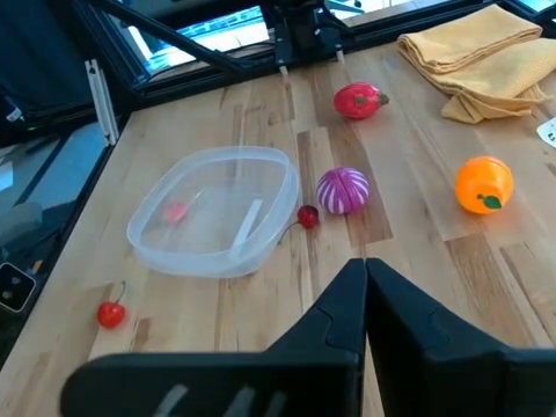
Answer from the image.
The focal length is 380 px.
Making a two-panel strip of the orange fruit @ (x=483, y=185) and the red fruit @ (x=360, y=99) arranged as they are in the photo, which panel goes on the left, the orange fruit @ (x=483, y=185) or the red fruit @ (x=360, y=99)? -> the red fruit
After mirroring the image horizontally, which of the two has the larger x coordinate, the red fruit @ (x=360, y=99) or the orange fruit @ (x=483, y=185)? -> the red fruit
If the image is revealed gradually from the bottom up, which of the orange fruit @ (x=483, y=185) or the red fruit @ (x=360, y=99) appears first? -> the orange fruit
To bring the camera into contact with one of the red fruit @ (x=360, y=99) or the orange fruit @ (x=483, y=185), which needs more travel? -> the red fruit
